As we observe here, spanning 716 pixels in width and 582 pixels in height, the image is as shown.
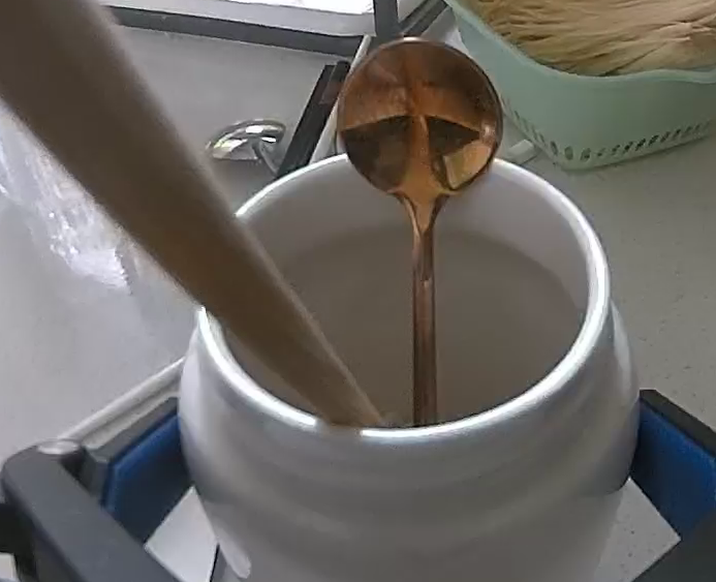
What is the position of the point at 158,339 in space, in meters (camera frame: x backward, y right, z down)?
(-0.293, -0.078, 0.020)

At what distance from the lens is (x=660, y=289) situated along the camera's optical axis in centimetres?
28.8

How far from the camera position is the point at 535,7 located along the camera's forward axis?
349mm

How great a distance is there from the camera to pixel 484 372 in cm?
15.1

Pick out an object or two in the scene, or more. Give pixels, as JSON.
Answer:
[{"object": "jar", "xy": [407, 414]}]

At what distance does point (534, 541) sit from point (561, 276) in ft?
0.152

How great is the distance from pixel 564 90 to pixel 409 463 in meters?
0.234

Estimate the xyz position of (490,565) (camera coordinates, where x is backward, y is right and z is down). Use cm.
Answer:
(-10.2, 1.8, 3.9)

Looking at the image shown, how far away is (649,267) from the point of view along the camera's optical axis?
0.297 meters

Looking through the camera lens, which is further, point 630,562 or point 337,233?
point 630,562

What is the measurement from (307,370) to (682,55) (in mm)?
261

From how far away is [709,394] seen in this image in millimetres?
250

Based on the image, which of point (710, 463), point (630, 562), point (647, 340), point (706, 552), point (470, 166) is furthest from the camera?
point (647, 340)

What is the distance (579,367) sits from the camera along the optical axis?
0.099m

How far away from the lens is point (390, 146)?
0.420ft

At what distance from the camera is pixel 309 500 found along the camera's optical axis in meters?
0.099

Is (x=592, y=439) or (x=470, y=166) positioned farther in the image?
(x=470, y=166)
